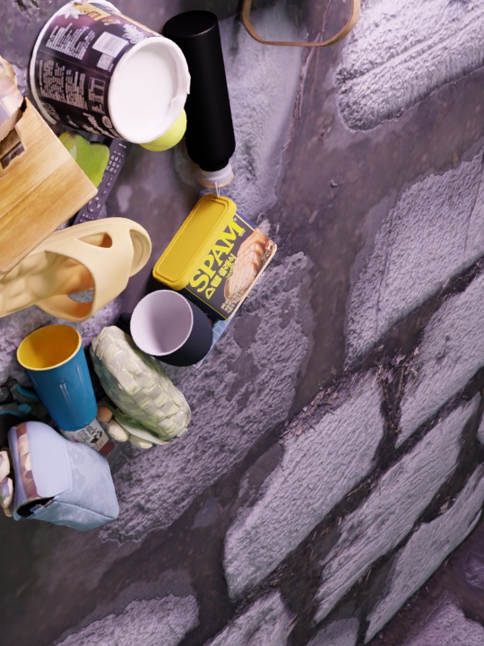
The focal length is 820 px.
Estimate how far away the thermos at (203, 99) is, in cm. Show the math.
Edge pixels: (187, 11), (213, 188)
Actual span across the line of sight ≈ 21.4 cm
Apparent span = sqrt((213 - 187)^2 + (188 - 11)^2) = 179 px
Depth = focal length * actual span / apparent span = 820 * 21.4 / 179 = 98.0 cm
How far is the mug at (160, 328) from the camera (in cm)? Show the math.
Edge pixels: (141, 299), (201, 360)
Actual span across the line of sight ≈ 11.1 cm
Apparent span = sqrt((201 - 141)^2 + (360 - 299)^2) = 86 px
Depth = focal length * actual span / apparent span = 820 * 11.1 / 86 = 105.8 cm
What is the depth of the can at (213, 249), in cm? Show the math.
Edge pixels: (231, 199), (171, 289)
Actual span across the line of sight ≈ 14.3 cm
Apparent span = sqrt((231 - 171)^2 + (289 - 199)^2) = 108 px
Depth = focal length * actual span / apparent span = 820 * 14.3 / 108 = 108.6 cm
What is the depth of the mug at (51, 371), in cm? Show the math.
Edge pixels: (38, 328), (93, 421)
Actual span across the line of sight ≈ 13.1 cm
Apparent span = sqrt((93 - 38)^2 + (421 - 328)^2) = 108 px
Depth = focal length * actual span / apparent span = 820 * 13.1 / 108 = 99.5 cm
